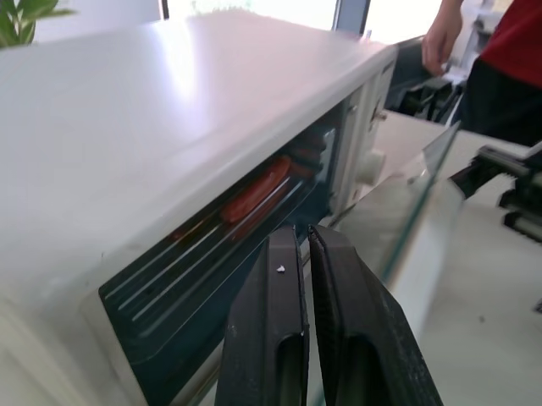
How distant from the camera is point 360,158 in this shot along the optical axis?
0.329m

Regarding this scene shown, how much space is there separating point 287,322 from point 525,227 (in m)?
0.226

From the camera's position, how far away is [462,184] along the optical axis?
0.212 m

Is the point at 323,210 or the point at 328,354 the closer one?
the point at 328,354

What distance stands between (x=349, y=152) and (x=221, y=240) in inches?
5.53

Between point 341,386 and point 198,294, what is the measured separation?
0.201 m

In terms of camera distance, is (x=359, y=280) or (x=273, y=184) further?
(x=273, y=184)

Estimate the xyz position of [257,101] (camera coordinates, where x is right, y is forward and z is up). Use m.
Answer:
(-0.007, 0.181, 0.056)

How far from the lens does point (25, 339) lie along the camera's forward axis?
0.096m

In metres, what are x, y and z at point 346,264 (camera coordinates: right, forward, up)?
(0.017, 0.076, -0.014)

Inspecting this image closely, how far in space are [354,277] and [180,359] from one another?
0.201 m

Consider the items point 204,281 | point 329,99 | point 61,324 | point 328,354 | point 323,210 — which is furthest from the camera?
point 323,210

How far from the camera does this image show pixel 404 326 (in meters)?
0.065

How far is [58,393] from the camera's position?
124 millimetres

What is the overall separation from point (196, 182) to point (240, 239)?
0.160 m

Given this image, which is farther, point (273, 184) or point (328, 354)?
point (273, 184)

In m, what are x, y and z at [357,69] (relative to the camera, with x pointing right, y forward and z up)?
(0.060, 0.230, 0.093)

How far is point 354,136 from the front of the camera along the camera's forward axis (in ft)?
0.972

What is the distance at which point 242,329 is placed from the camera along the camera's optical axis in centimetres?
6.3

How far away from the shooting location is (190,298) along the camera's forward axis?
0.245 m

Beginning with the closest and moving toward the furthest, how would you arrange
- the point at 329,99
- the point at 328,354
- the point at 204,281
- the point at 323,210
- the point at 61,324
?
1. the point at 328,354
2. the point at 61,324
3. the point at 329,99
4. the point at 204,281
5. the point at 323,210

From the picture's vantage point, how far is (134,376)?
0.143 metres

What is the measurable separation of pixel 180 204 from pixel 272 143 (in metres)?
0.059
